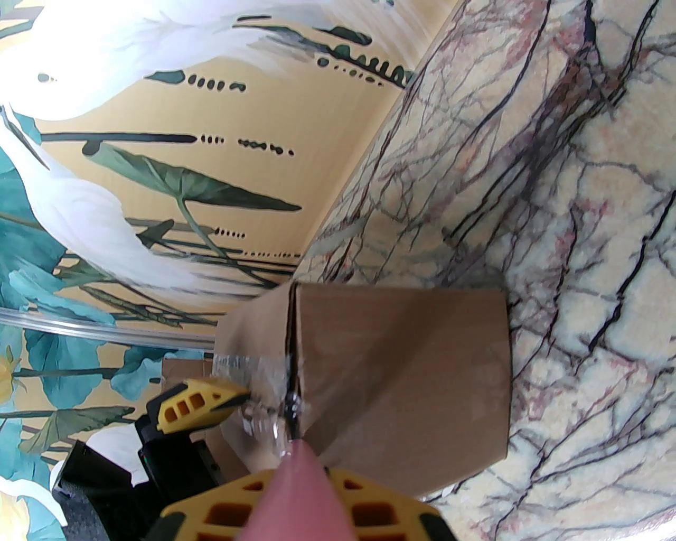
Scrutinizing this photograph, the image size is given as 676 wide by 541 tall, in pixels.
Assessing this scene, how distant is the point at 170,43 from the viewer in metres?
0.320

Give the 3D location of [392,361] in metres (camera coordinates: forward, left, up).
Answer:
(0.173, -0.045, -0.044)

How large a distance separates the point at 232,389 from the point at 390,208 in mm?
279

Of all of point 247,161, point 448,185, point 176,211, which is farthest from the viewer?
point 176,211

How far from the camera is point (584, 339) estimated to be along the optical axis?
16.4 cm

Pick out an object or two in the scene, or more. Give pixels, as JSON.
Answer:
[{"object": "clear tape", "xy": [253, 423]}]

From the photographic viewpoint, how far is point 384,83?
1.309 ft

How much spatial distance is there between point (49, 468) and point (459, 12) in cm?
115.3

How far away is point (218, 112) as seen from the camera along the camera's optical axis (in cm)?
41.3

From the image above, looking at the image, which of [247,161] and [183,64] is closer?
[183,64]

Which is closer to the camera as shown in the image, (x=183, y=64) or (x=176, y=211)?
(x=183, y=64)

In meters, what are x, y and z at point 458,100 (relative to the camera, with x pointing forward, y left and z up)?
(0.291, -0.152, 0.170)

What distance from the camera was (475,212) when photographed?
0.271 meters

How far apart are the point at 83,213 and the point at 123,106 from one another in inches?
9.00

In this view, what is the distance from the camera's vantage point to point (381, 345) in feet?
0.564

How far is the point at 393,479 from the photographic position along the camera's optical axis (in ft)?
0.534

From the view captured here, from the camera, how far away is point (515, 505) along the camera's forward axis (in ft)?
0.582

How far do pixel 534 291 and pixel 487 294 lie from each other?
1.52 inches
